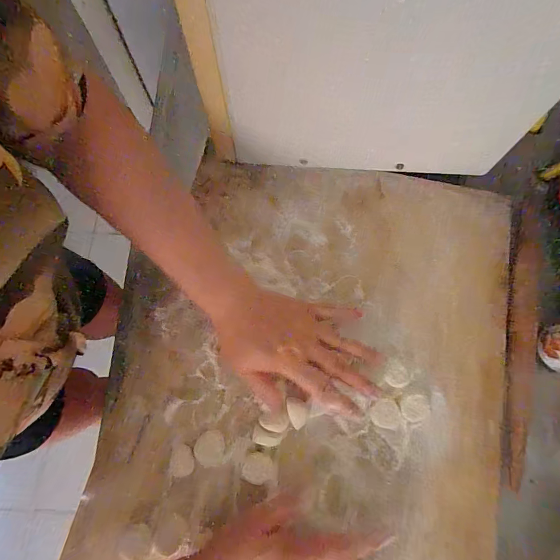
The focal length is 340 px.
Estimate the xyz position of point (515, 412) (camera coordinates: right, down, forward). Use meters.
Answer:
(0.241, 0.136, 0.351)

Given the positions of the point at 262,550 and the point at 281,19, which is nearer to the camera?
the point at 281,19

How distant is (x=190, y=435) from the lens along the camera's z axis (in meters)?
0.351

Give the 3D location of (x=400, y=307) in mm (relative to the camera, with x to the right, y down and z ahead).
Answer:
(135, 31, 384)

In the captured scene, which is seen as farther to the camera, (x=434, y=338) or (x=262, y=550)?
(x=434, y=338)

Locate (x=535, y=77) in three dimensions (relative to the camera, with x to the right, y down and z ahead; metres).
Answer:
(0.224, -0.177, 0.300)

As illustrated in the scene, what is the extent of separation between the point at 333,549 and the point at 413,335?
21.2cm

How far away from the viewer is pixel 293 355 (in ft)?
1.051

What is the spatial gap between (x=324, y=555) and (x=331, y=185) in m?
0.373

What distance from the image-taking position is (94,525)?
0.315 metres

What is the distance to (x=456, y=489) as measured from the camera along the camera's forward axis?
33.2 centimetres

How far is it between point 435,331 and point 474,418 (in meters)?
0.093

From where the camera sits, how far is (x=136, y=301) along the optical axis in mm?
373

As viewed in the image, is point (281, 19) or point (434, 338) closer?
point (281, 19)

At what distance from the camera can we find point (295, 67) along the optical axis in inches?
12.15

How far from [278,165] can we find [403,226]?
172 millimetres

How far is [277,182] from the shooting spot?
0.423 metres

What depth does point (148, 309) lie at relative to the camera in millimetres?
376

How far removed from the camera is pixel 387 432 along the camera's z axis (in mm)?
344

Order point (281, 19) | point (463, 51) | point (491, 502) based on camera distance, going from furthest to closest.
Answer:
1. point (491, 502)
2. point (463, 51)
3. point (281, 19)

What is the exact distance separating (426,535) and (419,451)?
0.072 m

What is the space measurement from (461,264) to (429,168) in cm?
12.3

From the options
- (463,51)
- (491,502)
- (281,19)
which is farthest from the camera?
(491,502)
